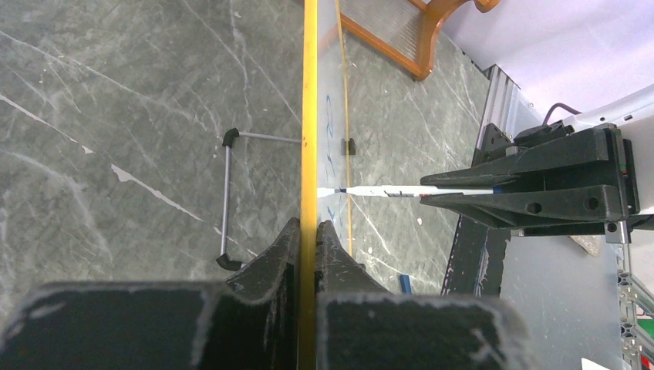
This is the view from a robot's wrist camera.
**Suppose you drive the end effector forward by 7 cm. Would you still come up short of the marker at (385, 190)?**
yes

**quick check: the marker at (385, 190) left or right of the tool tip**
Hmm, right.

